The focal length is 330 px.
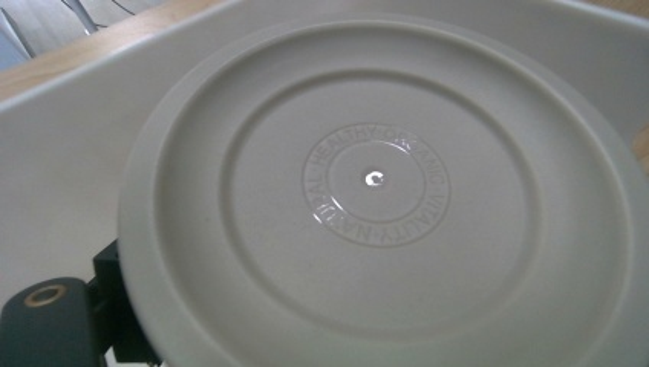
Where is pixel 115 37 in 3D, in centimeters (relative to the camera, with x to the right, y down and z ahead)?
(-19.0, -13.3, 29.9)

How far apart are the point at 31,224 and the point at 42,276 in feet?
0.086

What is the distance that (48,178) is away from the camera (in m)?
0.110

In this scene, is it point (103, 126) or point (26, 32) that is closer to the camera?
point (103, 126)

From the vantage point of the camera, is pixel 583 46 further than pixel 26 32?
No

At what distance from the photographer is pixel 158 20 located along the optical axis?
310 millimetres

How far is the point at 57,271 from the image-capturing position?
0.130 meters

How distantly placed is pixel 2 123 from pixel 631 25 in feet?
0.593

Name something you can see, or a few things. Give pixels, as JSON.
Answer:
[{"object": "round off-white plate", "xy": [383, 190]}]

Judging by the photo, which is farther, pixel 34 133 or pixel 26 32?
pixel 26 32

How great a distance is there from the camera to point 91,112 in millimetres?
108

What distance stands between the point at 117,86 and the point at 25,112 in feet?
0.084

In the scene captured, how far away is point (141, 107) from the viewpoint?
0.118m

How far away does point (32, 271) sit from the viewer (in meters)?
0.124

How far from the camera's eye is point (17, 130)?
0.098m

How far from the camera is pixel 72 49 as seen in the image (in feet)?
0.961

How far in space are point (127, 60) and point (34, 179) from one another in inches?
1.95

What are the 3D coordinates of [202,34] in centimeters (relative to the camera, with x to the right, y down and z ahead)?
(-4.4, -5.4, 11.8)
